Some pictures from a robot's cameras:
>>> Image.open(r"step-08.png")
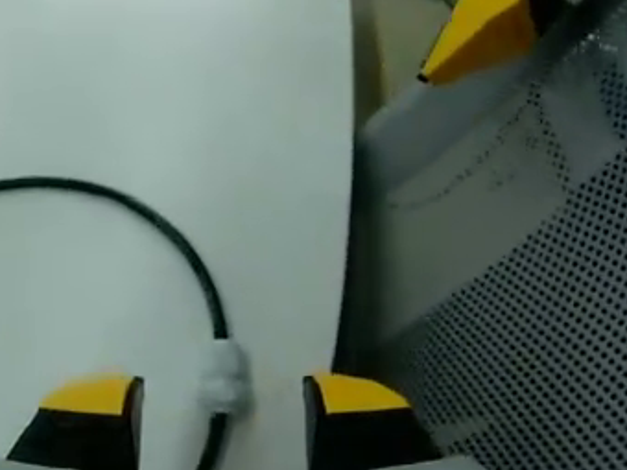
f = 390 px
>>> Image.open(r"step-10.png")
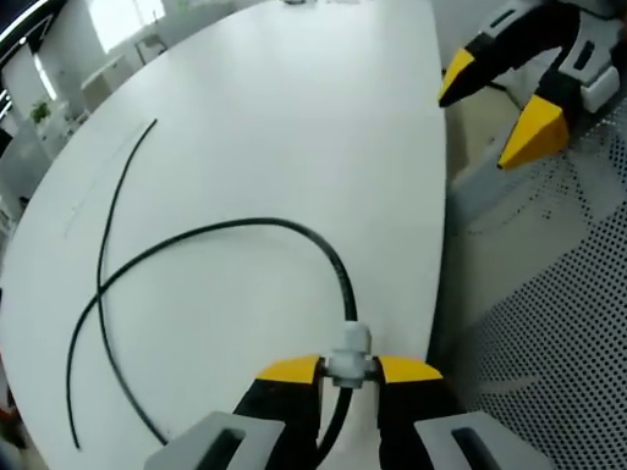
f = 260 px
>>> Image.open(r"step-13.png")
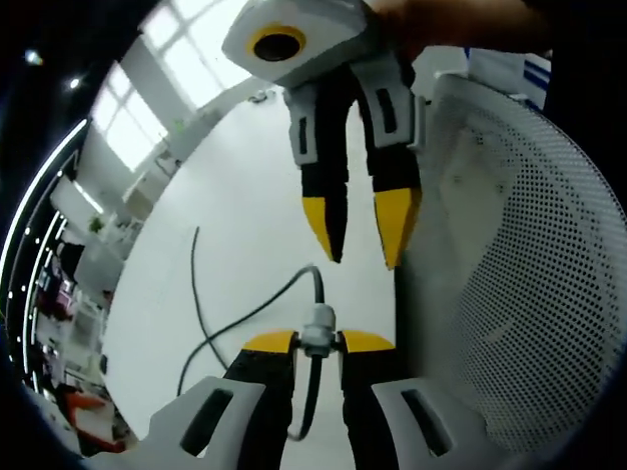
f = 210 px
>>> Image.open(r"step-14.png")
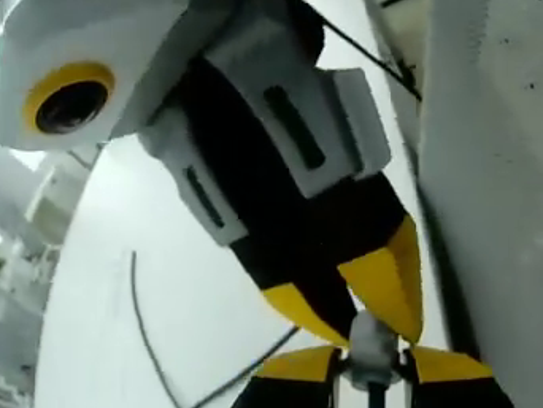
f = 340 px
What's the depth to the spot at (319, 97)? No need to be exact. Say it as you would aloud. eighty millimetres
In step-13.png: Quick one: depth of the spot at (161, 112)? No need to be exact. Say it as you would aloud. two thousand one hundred three millimetres
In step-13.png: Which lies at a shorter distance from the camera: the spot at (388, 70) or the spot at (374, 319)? the spot at (388, 70)
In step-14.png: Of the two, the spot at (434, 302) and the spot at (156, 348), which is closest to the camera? the spot at (434, 302)
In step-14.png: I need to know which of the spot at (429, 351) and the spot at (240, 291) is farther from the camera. the spot at (240, 291)
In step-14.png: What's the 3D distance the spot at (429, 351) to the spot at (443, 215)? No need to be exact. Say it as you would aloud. one hundred eighty-six millimetres
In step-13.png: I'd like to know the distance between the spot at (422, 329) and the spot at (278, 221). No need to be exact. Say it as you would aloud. three hundred twenty-nine millimetres
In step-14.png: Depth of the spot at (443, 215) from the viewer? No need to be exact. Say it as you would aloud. two hundred fifty-one millimetres
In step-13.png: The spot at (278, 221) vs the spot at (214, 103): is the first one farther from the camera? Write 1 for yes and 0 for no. 0
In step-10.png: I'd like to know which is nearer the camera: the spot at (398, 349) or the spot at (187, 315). the spot at (398, 349)
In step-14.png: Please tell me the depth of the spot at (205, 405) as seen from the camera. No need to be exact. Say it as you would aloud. three hundred twenty-three millimetres
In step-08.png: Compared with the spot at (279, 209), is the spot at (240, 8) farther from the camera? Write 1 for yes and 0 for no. 1
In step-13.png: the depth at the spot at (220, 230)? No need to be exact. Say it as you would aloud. five hundred eight millimetres
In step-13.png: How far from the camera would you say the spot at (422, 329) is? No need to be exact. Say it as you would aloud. two hundred eighteen millimetres
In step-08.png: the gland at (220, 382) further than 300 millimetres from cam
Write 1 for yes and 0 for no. 0
